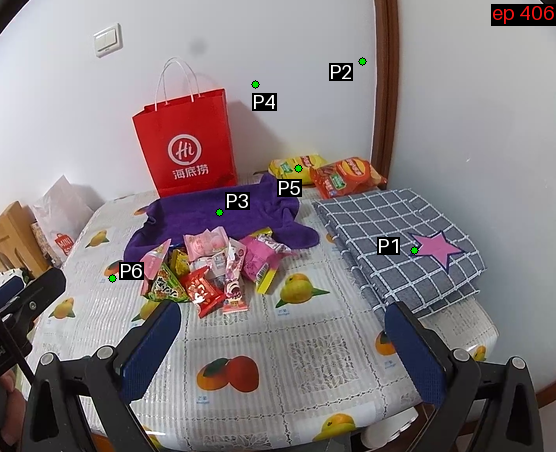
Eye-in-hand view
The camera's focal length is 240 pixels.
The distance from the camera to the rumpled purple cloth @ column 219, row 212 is 0.564m.
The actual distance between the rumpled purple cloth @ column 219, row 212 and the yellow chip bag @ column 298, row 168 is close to 0.246m.
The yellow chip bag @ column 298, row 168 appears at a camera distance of 0.644m.
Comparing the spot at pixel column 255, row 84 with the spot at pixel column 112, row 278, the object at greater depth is the spot at pixel column 255, row 84.
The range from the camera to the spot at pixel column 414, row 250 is 0.382m.
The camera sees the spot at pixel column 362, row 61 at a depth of 0.573m.
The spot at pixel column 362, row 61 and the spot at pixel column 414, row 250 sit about 0.576m from each other.
